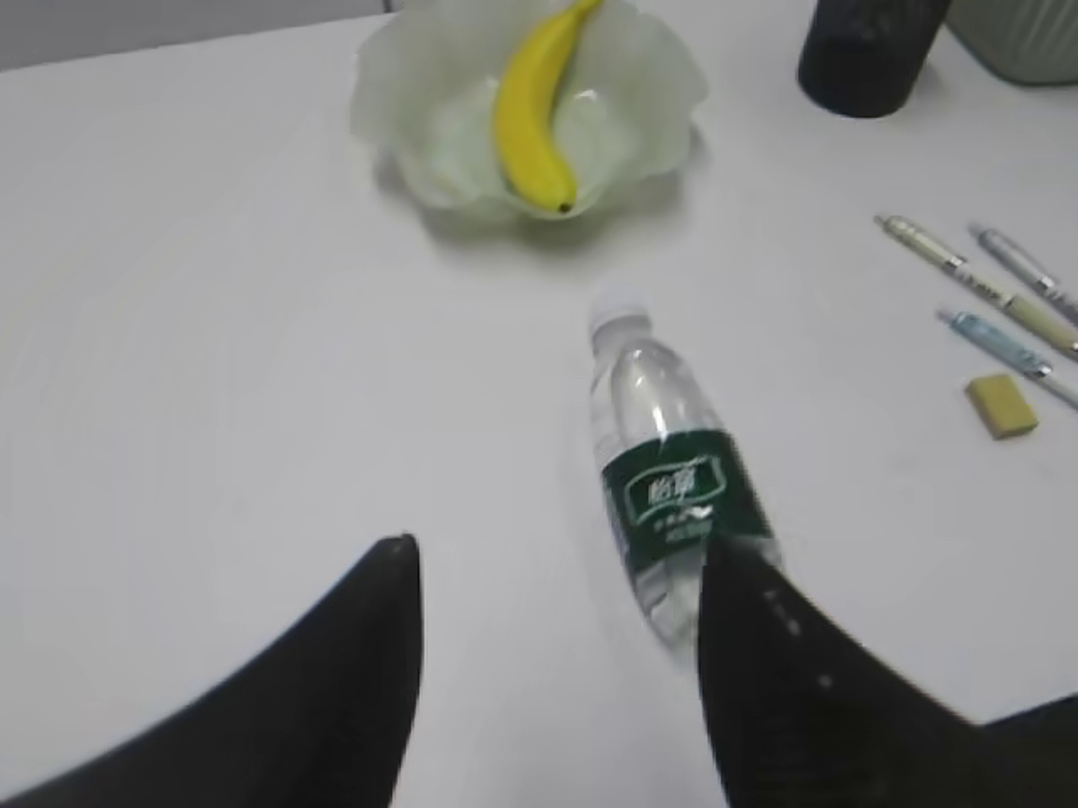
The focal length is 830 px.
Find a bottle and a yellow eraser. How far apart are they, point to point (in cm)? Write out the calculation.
Bottle: pixel (676, 480), depth ~ 35.9 cm
Yellow eraser: pixel (1008, 416), depth ~ 42.4 cm
Difference in the image plane ~ 18.0 cm
Depth difference = 42.4 - 35.9 = 6.5 cm
Distance = sqrt(difference in the image plane**2 + depth difference**2) = sqrt(18.0**2 + 6.5**2) = 19.1 cm
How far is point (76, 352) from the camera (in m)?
0.447
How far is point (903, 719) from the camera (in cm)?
7.3
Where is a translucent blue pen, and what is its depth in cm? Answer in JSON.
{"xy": [967, 324], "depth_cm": 46.1}
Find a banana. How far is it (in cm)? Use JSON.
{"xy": [541, 175], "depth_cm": 46.1}
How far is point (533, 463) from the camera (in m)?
0.415
